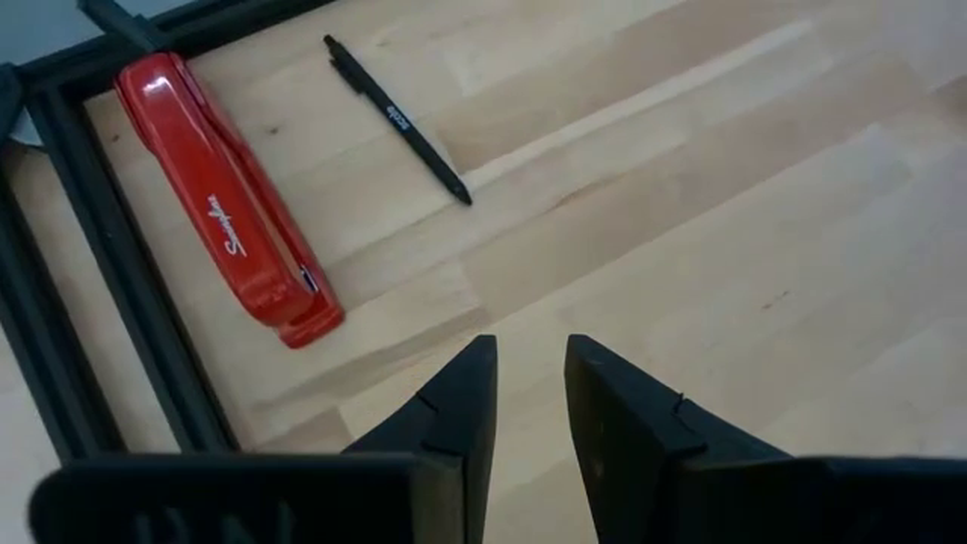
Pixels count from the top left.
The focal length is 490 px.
**Should an alarm that triggers when the red stapler at (x=227, y=197) is left of the gripper in the camera view stay silent?**
no

**When the red stapler at (x=227, y=197) is dragged toward the photo's centre, which side of it leads, left or right?**
right

